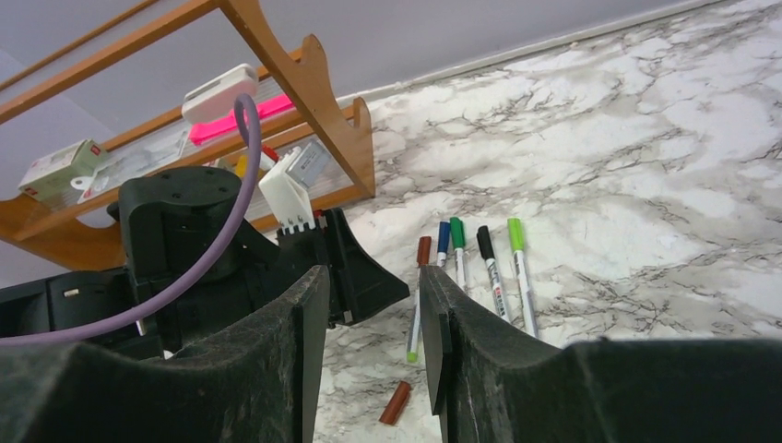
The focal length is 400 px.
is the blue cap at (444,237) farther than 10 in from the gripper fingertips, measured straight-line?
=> Yes
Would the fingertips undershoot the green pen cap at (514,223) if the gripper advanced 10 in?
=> No
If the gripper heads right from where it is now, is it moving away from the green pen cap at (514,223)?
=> No
